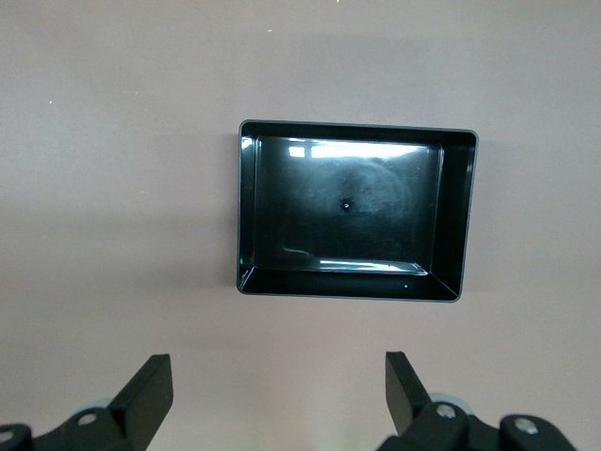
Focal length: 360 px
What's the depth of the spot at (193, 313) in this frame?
Around 62.7 centimetres.

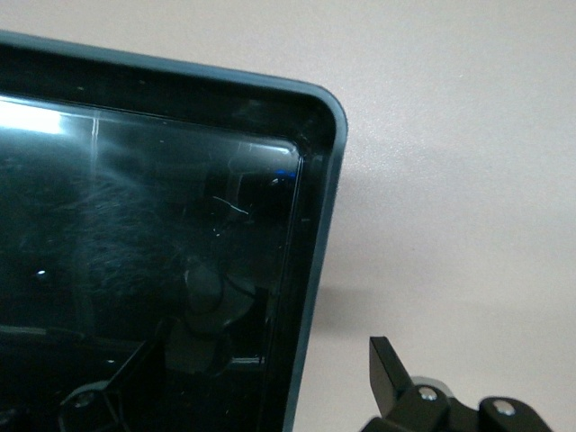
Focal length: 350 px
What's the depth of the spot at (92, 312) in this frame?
Around 22.3 centimetres.

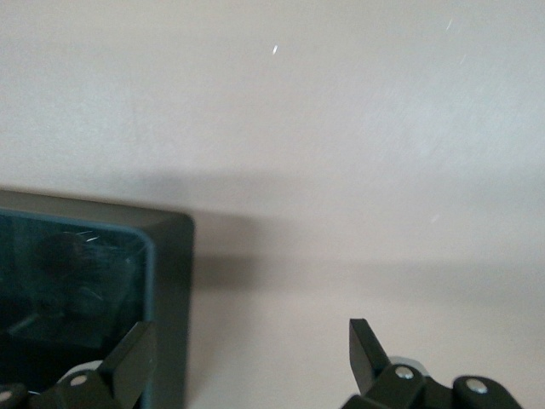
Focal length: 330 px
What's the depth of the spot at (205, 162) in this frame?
Around 29.8 centimetres.

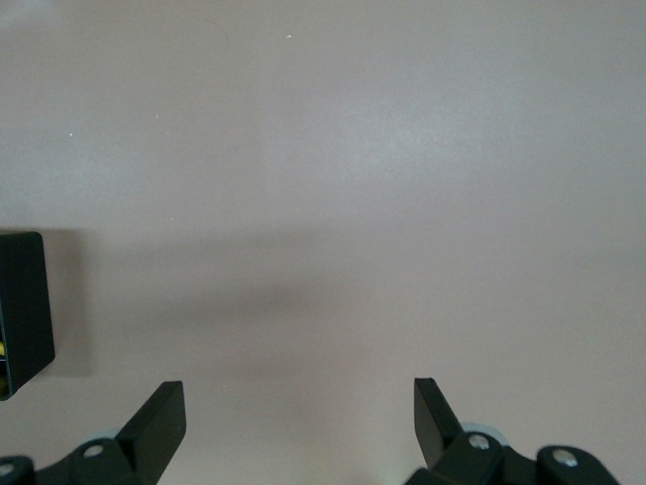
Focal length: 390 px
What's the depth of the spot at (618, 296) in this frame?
Around 60.7 centimetres.

